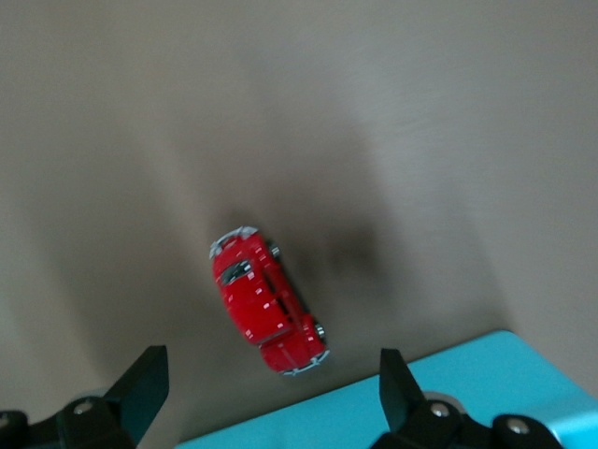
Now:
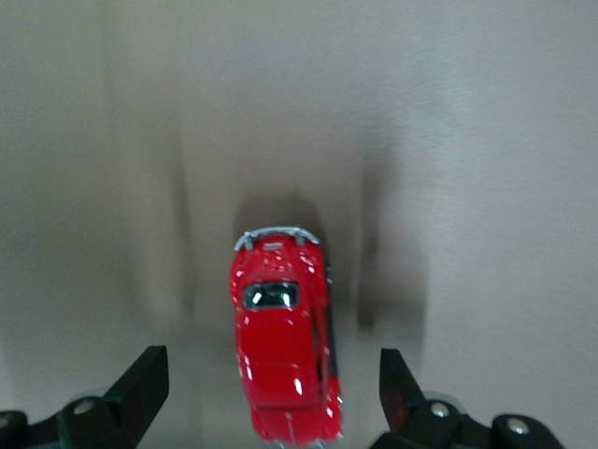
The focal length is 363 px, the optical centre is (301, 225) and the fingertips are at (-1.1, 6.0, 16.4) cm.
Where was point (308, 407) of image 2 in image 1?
[288, 335]
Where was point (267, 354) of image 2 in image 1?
[245, 308]
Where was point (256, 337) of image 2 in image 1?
[235, 300]
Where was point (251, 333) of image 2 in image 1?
[232, 298]
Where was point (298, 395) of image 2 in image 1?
[278, 328]
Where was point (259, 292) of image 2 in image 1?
[228, 273]
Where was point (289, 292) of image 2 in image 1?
[245, 267]
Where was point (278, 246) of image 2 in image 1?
[233, 243]
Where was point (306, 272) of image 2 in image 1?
[251, 252]
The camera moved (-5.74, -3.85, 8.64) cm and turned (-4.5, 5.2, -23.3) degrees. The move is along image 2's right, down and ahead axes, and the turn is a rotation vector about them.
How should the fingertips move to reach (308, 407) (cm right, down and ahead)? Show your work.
Same point in image 1: (288, 335)
Lens distortion: small
Without the rotation = (288, 335) rotated by (4.5, -5.2, 23.3) degrees = (220, 286)
Shift in y = 286 − 407 = -121 px
Pixels from centre = 286 − 225 = 61 px
Depth = (focal length × move down − pixels from centre × move ahead) ÷ shift = (363 × (-3.85) − 61 × 8.64) ÷ (-121) = (-1397.55 − 527.04) ÷ (-121) = -1924.59 ÷ (-121) = 15.9 cm
Right of the camera = (x − centre x) × depth ÷ focal length = (308 − 301) × 15.9 ÷ 363 = 0.3 cm
Down from the camera = (y − centre y) × depth ÷ focal length = (407 − 225) × 15.9 ÷ 363 = 8.0 cm
From the fingertips = (right, down, depth) − fingertips = (0.3, 8.0, 15.9) − (-1.1, 6.0, 16.4) = (1.4, 2.0, -0.5) cm
Would the fingertips close on that exact spot? no
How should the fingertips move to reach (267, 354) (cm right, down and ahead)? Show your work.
Same point in image 1: (245, 308)
Lens distortion: small
Without the rotation = (245, 308) rotated by (4.5, -5.2, 23.3) degrees = (189, 245)
Shift in y = 245 − 354 = -109 px
Pixels from centre = 245 − 225 = 20 px
Depth = (focal length × move down − pixels from centre × move ahead) ÷ shift = (363 × (-3.85) − 20 × 8.64) ÷ (-109) = (-1397.55 − 172.8) ÷ (-109) = -1570.35 ÷ (-109) = 14.4 cm
Right of the camera = (x − centre x) × depth ÷ focal length = (267 − 301) × 14.4 ÷ 363 = -1.3 cm
Down from the camera = (y − centre y) × depth ÷ focal length = (354 − 225) × 14.4 ÷ 363 = 5.1 cm
From the fingertips = (right, down, depth) − fingertips = (-1.3, 5.1, 14.4) − (-1.1, 6.0, 16.4) = (-0.2, -0.9, -2.0) cm
Would the fingertips close on that exact spot? maybe
